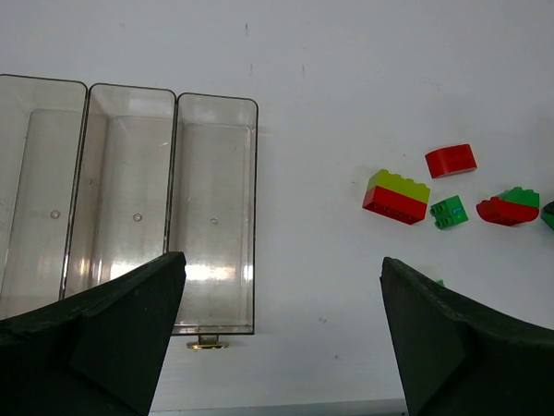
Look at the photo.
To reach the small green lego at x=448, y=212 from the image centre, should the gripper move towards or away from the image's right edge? towards
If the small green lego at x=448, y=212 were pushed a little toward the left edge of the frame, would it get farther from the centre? no
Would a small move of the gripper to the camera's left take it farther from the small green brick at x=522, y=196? yes
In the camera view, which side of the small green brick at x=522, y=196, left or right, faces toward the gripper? left
